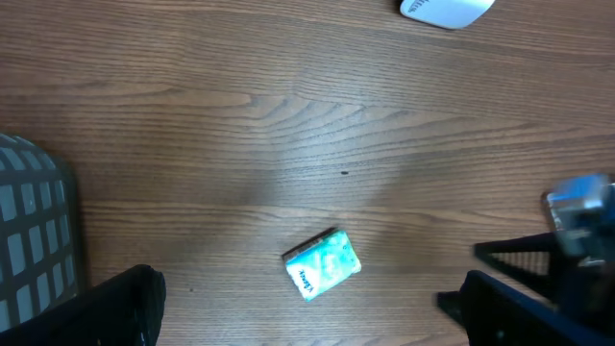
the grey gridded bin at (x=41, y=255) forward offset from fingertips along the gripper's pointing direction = 11.1 centimeters
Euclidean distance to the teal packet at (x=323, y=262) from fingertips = 25.4 centimeters
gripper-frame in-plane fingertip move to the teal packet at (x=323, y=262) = Right: 1.5 centimeters; down: 16.5 centimeters
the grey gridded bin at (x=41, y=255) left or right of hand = Left
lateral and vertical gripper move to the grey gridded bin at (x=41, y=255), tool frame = Left: 20.1 centimeters; down: 8.5 centimeters
